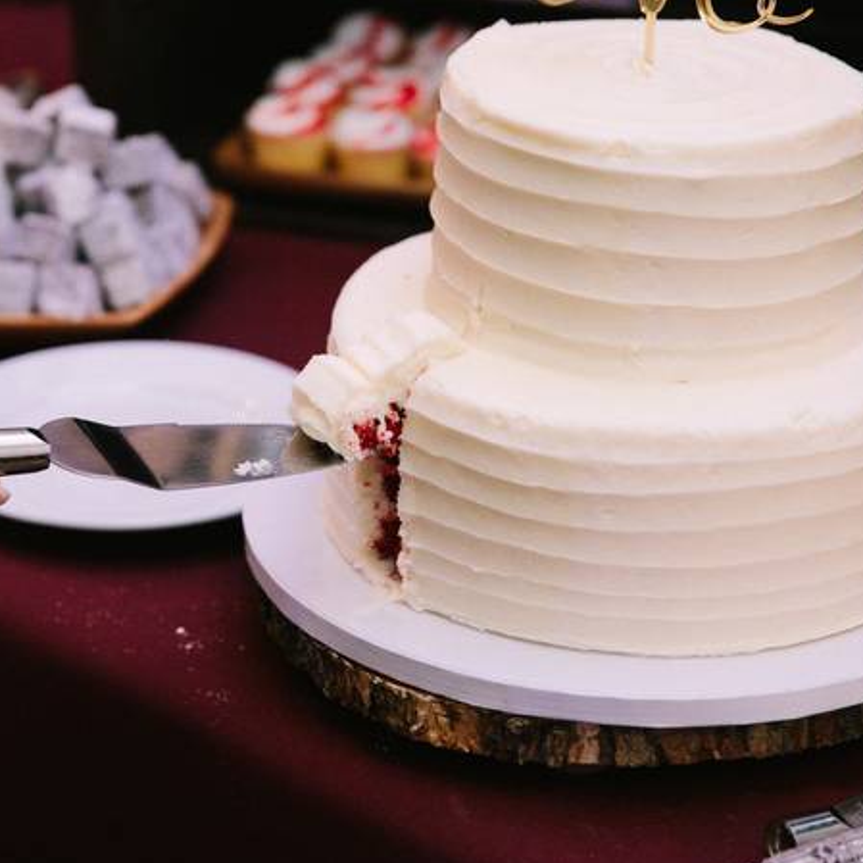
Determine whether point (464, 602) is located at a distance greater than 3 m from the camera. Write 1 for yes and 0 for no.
0

